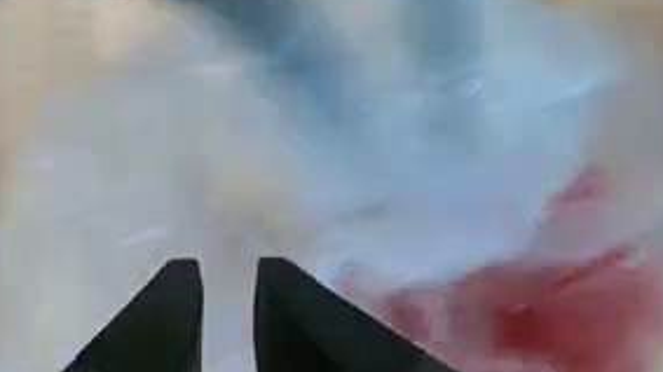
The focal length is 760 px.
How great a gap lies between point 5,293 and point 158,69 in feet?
0.371

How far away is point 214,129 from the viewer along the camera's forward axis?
1.035 feet

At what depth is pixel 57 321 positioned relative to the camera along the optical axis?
10.79 inches

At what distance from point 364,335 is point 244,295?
0.668ft

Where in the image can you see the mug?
(542, 317)

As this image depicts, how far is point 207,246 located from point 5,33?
0.412ft

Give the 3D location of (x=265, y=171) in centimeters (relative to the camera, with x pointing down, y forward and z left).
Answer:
(-0.6, 31.4, 2.8)

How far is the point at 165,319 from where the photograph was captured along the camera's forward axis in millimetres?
80

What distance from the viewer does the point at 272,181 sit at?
1.022ft

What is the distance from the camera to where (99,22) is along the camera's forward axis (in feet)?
1.034

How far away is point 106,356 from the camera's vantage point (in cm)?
7.0

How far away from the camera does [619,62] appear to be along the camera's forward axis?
0.386 m

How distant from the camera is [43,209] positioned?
285mm

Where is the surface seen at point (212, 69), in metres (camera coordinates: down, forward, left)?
(-0.050, 0.323, 0.052)
